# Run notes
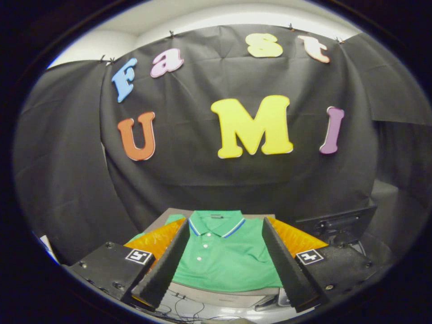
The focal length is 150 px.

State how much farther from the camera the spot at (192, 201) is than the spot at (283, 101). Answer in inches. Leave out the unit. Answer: 10.0
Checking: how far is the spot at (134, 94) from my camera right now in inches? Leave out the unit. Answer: 28.0
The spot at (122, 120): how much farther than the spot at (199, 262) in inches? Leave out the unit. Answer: 22.0
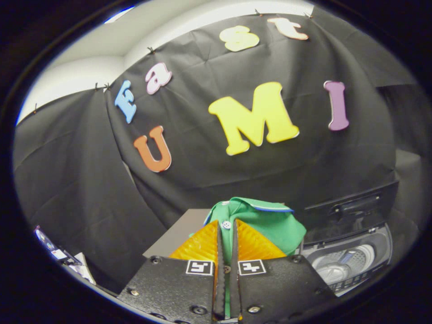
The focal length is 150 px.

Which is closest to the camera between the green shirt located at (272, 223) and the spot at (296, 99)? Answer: green shirt located at (272, 223)
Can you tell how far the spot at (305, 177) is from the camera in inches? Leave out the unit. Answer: 25.3
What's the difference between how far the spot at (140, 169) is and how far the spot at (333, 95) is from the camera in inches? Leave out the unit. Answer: 21.6
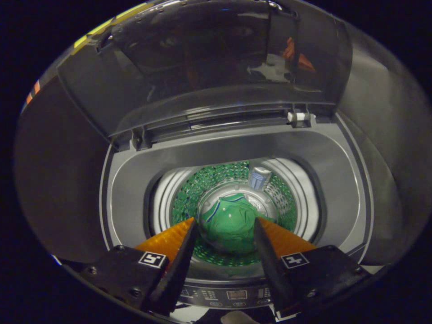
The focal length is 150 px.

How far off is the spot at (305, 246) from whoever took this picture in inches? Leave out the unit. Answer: 3.0
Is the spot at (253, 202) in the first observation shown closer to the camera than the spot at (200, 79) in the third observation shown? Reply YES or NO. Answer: NO.
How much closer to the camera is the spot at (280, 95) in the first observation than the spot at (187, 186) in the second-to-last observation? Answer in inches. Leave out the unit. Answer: 13.3
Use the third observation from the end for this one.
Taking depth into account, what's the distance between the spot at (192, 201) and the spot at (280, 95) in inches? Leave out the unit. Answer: 31.7
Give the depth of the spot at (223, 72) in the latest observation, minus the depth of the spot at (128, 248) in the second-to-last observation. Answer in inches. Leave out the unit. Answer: -21.9
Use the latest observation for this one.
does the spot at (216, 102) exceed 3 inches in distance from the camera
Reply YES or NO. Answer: YES.
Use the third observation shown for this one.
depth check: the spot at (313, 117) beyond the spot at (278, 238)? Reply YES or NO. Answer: YES.
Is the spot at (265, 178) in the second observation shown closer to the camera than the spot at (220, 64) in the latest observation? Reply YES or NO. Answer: NO.
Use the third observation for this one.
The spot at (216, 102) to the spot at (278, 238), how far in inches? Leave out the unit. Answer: 6.9
